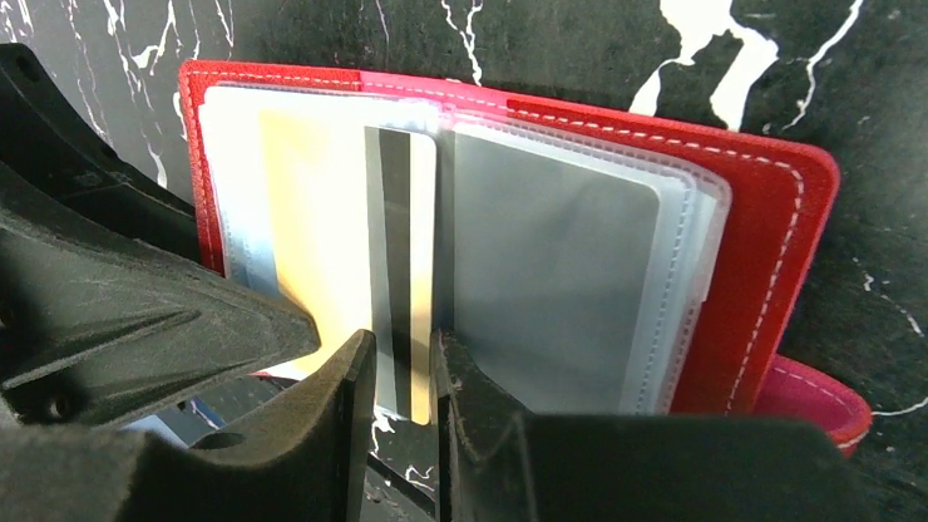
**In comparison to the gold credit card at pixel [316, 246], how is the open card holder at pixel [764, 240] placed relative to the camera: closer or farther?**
closer

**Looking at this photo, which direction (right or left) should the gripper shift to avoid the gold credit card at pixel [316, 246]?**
right

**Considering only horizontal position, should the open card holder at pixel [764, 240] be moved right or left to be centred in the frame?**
left

